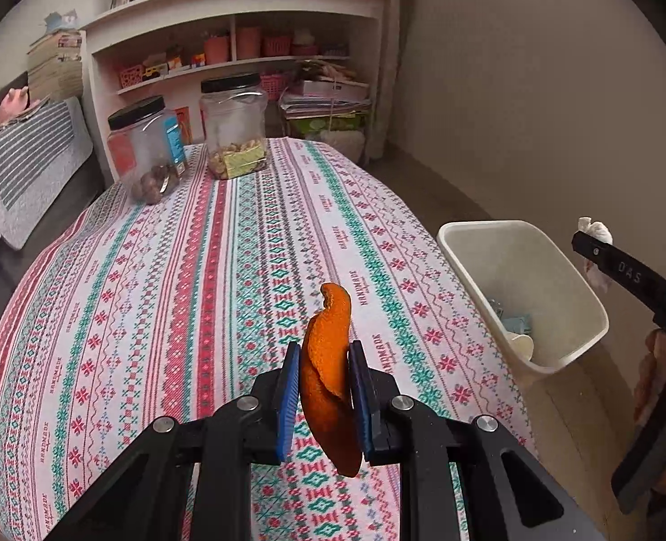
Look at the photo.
### Which one is farther, camera-wise: the spot at <520, 379> or the peel located at <326, 368>?
Of the spot at <520, 379> and the peel located at <326, 368>, the one sitting further away is the spot at <520, 379>.

### Camera-to-spot at <279, 80> range?
The estimated depth of the spot at <279, 80> from the camera is 91.5 cm.

### Say whether the spot at <528, 104> sits closer to the lens than the spot at <256, 280> does.
no

